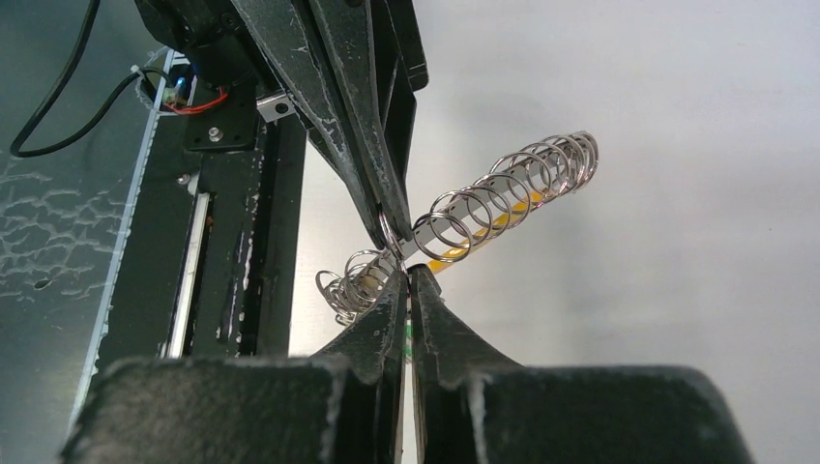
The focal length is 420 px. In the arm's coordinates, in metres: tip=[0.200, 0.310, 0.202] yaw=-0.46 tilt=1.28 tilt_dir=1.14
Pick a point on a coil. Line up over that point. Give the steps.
Coil: at (445, 224)
Where the gripper would land: (431, 347)
Offset right in the image ≈ 0.013 m
Offset up in the image ≈ 0.020 m
Image right, in the arm's axes = (cos(yaw), sin(yaw)) = (cos(-0.46), sin(-0.46)) = (0.896, -0.444)
Image up, in the arm's axes = (-sin(yaw), cos(yaw)) = (0.444, 0.896)
Move = offset right × image right + offset up × image up = 0.013 × (0.896, -0.444) + 0.020 × (0.444, 0.896) = (0.021, 0.012) m
Goal = tip + move = (0.200, 0.310) + (0.021, 0.012) = (0.221, 0.322) m
Length of the move = √(0.021² + 0.012²) = 0.024 m
Lined up already (within 0.02 m)? 0.024 ≥ 0.02, so no
